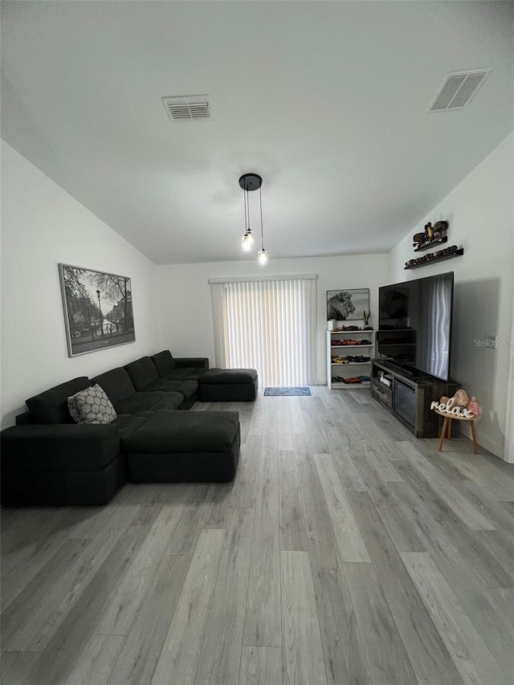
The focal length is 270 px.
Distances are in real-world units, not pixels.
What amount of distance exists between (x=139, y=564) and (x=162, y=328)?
4401 mm

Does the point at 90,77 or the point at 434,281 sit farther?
the point at 434,281

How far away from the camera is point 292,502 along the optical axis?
6.66ft

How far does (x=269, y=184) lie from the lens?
2.92 m

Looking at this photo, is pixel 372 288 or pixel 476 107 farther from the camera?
pixel 372 288

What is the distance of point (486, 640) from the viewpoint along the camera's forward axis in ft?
3.76

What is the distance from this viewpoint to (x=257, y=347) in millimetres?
5332

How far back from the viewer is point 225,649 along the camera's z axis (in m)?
1.15

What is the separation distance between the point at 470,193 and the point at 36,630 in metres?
4.59

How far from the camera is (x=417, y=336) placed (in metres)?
3.24

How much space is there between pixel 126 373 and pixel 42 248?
1.78 m

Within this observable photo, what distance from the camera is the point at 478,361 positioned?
2752mm

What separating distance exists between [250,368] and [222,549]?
3757 millimetres

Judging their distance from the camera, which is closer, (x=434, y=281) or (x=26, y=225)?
(x=26, y=225)

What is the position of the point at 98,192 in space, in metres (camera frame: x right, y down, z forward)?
(-1.75, -1.66, 2.95)

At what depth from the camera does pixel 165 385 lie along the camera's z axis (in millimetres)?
4043

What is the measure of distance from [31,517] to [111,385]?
1.52 metres

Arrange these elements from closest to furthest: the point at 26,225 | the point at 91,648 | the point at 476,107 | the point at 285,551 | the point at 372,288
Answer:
the point at 91,648, the point at 285,551, the point at 476,107, the point at 26,225, the point at 372,288

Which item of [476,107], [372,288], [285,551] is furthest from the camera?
[372,288]

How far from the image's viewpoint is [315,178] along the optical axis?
2840 mm

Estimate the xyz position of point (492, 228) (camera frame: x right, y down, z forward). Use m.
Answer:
(2.22, -1.07, 2.51)

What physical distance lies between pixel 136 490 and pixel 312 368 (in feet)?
12.2

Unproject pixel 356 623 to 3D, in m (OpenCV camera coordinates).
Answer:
(0.46, 1.29, 1.23)
